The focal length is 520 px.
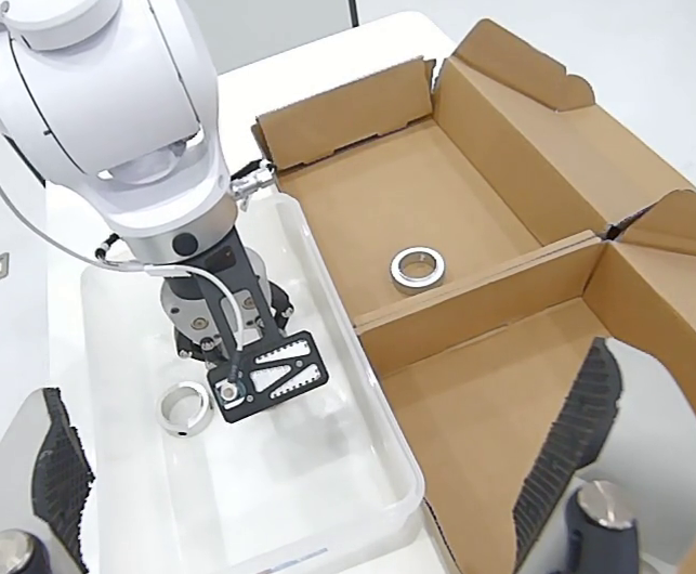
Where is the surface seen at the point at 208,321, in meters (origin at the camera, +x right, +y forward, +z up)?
(-0.103, 0.370, -0.025)

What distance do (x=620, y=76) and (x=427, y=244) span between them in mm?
1664

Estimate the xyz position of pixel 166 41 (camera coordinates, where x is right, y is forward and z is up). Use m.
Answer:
(-0.086, 0.255, 0.113)

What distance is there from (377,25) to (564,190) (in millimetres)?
500

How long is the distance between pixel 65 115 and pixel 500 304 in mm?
327

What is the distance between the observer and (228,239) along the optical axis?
0.326 meters

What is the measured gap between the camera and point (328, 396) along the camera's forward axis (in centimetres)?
43.6

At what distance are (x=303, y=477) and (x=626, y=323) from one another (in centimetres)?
28.4

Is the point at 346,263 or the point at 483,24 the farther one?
the point at 483,24

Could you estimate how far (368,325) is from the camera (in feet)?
1.302

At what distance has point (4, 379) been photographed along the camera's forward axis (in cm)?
135.0

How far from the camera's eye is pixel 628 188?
0.542 m

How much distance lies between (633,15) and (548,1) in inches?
13.40

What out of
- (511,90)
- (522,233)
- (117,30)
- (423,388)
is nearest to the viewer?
(117,30)

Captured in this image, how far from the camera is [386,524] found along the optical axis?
0.287 m

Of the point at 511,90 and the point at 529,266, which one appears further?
the point at 511,90

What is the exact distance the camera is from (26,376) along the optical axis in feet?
4.408

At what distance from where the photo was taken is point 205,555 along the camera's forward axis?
36.8cm

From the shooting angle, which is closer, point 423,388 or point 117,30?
point 117,30

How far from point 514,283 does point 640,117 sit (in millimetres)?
1550

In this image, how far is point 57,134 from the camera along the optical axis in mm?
253

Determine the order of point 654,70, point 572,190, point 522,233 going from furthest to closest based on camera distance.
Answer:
point 654,70, point 522,233, point 572,190

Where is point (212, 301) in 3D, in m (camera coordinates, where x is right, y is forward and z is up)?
(-0.084, 0.313, -0.009)
